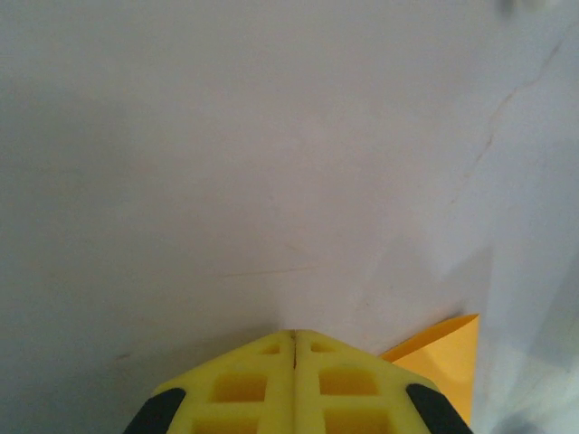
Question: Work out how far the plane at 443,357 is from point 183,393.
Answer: Approx. 108 mm

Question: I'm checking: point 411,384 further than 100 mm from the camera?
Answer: Nope

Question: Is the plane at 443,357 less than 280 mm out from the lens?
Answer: Yep

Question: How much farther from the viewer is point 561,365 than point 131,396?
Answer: Approx. 146 mm

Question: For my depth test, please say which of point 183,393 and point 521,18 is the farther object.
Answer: Point 521,18

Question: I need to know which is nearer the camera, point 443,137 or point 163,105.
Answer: Point 163,105

